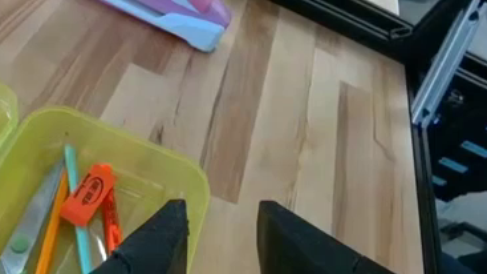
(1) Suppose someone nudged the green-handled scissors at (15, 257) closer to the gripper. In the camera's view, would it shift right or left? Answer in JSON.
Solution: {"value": "right"}
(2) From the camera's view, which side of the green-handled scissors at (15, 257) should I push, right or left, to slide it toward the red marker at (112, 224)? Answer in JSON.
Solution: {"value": "left"}
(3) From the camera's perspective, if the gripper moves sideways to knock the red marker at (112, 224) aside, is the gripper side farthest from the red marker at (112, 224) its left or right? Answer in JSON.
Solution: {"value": "right"}
